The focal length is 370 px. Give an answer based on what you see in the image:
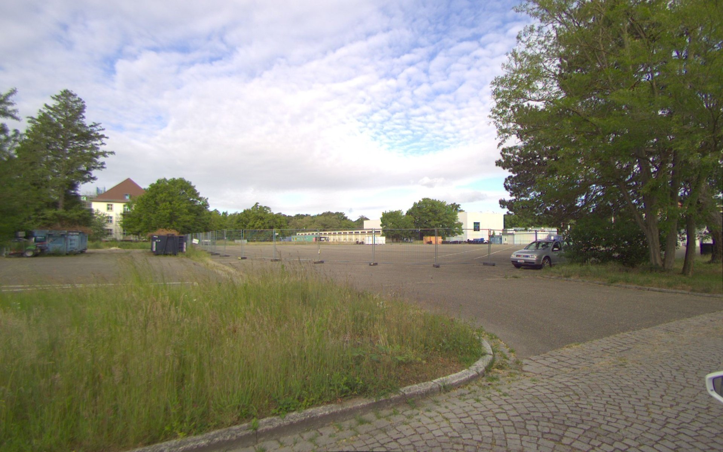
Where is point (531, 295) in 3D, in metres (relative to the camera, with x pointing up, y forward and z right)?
(-1.67, 9.62, 4.34)

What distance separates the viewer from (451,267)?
18346 mm

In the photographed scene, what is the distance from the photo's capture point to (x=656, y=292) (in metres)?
10.6

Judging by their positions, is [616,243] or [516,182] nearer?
[616,243]

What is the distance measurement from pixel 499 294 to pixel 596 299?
2278mm

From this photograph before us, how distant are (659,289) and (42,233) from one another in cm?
3443

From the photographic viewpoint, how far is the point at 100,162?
76331 millimetres

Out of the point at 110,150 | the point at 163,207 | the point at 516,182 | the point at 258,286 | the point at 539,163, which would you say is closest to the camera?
the point at 258,286

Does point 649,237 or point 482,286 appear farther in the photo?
point 649,237

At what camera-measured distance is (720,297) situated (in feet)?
32.7

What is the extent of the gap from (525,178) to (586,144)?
9720 millimetres

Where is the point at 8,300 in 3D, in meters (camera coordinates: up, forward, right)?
(-0.94, 5.06, -4.86)

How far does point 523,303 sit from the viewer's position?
8.59m

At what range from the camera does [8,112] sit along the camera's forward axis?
77.5 feet

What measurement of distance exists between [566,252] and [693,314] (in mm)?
8897

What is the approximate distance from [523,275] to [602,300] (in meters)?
6.41

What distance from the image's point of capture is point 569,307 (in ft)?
26.7

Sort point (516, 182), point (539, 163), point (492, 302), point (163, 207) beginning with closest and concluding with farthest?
point (492, 302) → point (539, 163) → point (516, 182) → point (163, 207)

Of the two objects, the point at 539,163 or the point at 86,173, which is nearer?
the point at 539,163

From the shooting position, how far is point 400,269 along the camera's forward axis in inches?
682

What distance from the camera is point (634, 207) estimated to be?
1730 centimetres

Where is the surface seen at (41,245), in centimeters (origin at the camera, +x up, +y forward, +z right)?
(-104, 2403, -2089)

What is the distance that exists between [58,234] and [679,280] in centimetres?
3456
